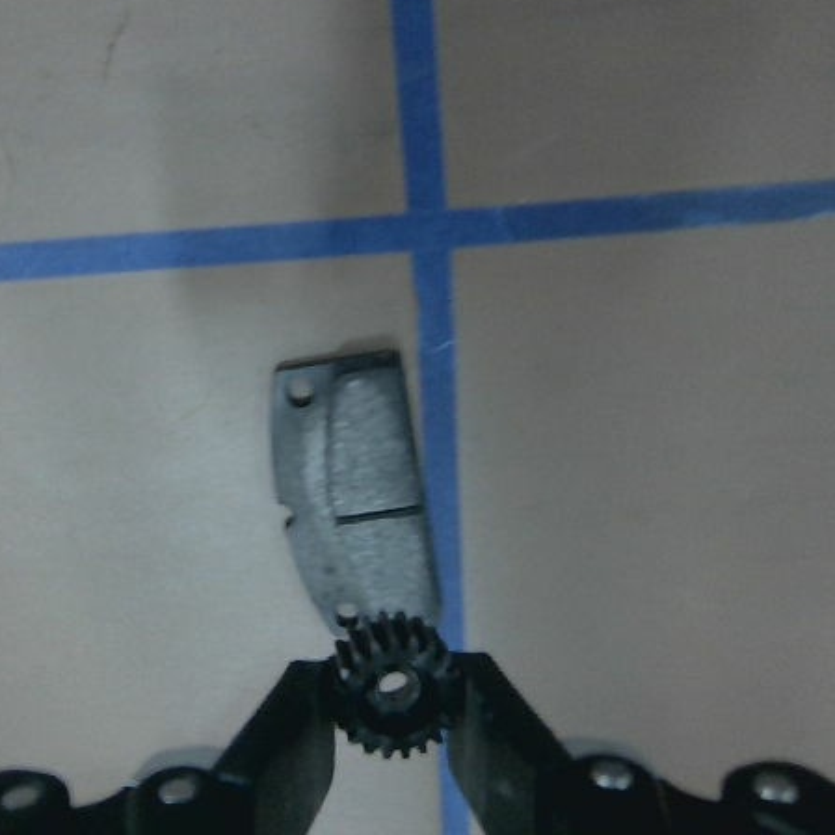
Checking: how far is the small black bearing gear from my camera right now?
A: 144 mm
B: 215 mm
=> A
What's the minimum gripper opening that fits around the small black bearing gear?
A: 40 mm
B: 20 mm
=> B
